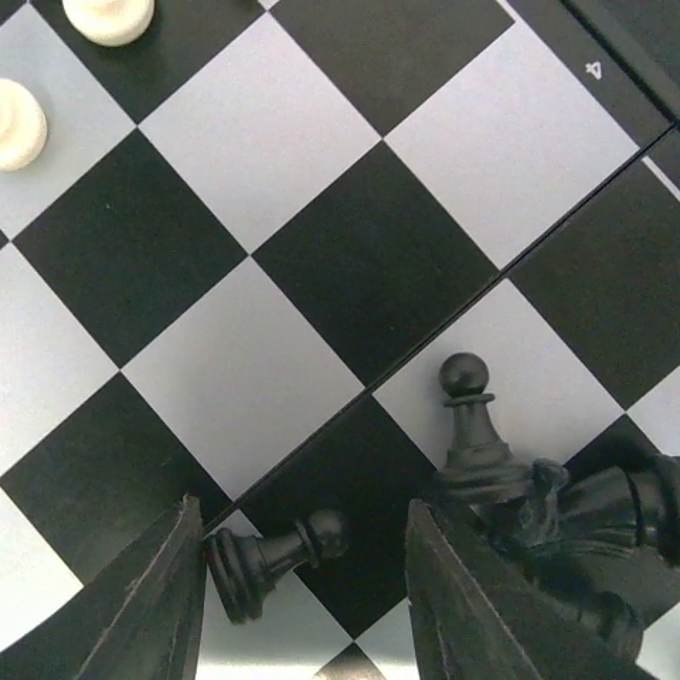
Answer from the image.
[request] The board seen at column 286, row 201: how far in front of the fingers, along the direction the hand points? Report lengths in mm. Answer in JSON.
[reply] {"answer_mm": 29}
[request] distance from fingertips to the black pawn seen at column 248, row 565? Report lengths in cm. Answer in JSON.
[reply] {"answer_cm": 1.1}
